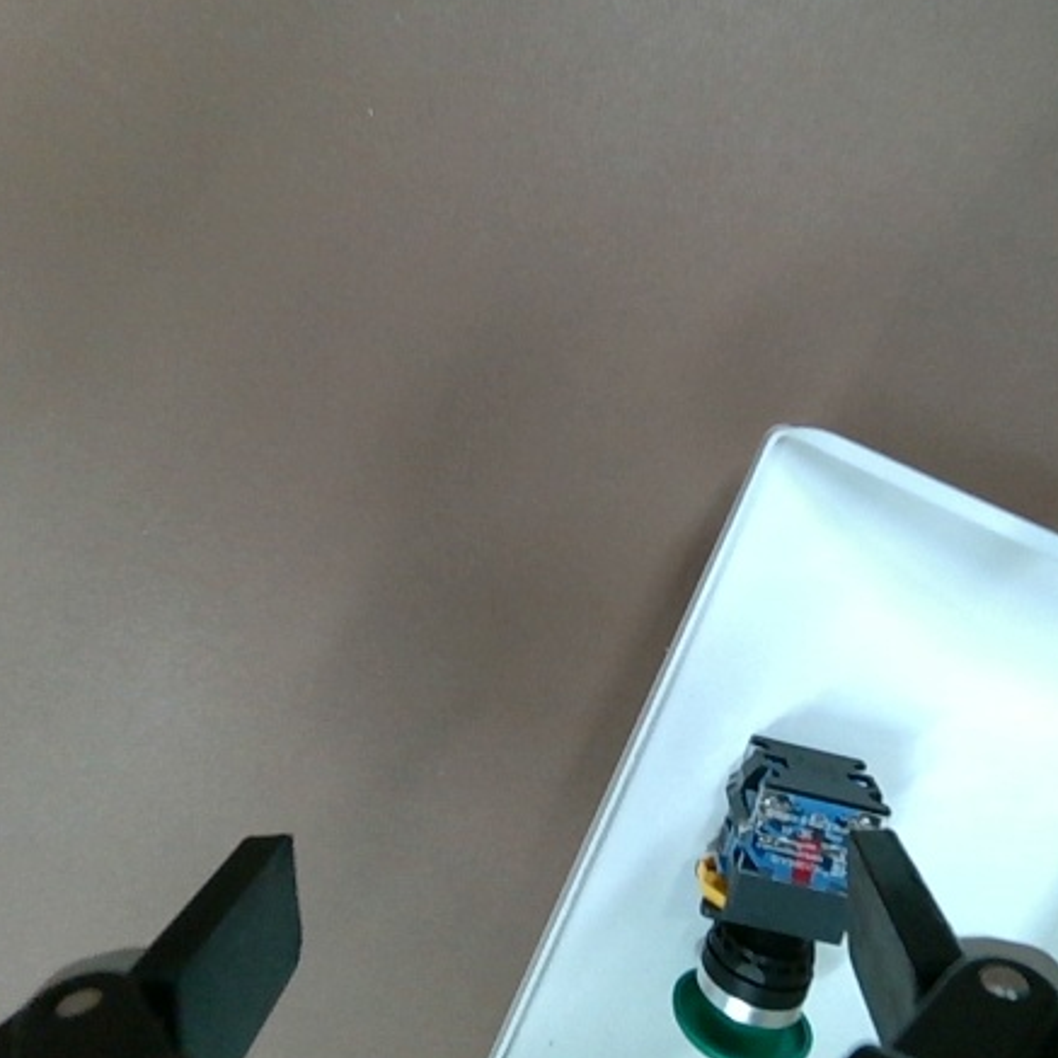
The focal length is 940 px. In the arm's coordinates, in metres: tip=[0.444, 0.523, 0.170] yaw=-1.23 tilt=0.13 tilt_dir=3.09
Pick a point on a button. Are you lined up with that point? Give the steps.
Button: pixel (788, 904)
Spot straight below the gripper: (620, 566)
Gap right in the picture: about 0.046 m
Gap up in the picture: about -0.051 m
Picture right, in the arm's axes = (cos(yaw), sin(yaw)) = (cos(-1.23), sin(-1.23)) = (0.334, -0.942)
Picture up, in the arm's axes = (-sin(yaw), cos(yaw)) = (0.942, 0.334)
Move = gap right * picture right + gap up * picture up = 0.046 * (0.334, -0.942) + (-0.051) * (0.942, 0.334) = (-0.033, -0.060) m
Target = tip + move = (0.444, 0.523) + (-0.033, -0.060) = (0.411, 0.463) m
Distance to move = sqrt((-0.033)^2 + (-0.060)^2) = 0.068 m
Lined up (within 0.02 m)? 0.068 >= 0.02, so no
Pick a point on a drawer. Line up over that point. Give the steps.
Drawer: pixel (1013, 674)
Spot straight below the gripper: (620, 566)
Gap right in the picture: about 0.109 m
Gap up in the picture: about -0.007 m
Picture right, in the arm's axes = (cos(yaw), sin(yaw)) = (cos(-1.23), sin(-1.23)) = (0.334, -0.942)
Picture up, in the arm's axes = (-sin(yaw), cos(yaw)) = (0.942, 0.334)
Move = gap right * picture right + gap up * picture up = 0.109 * (0.334, -0.942) + (-0.007) * (0.942, 0.334) = (0.030, -0.105) m
Target = tip + move = (0.444, 0.523) + (0.030, -0.105) = (0.474, 0.418) m
Distance to move = sqrt(0.030^2 + (-0.105)^2) = 0.109 m
Lined up to begin with (within 0.02 m)? 0.109 >= 0.02, so no
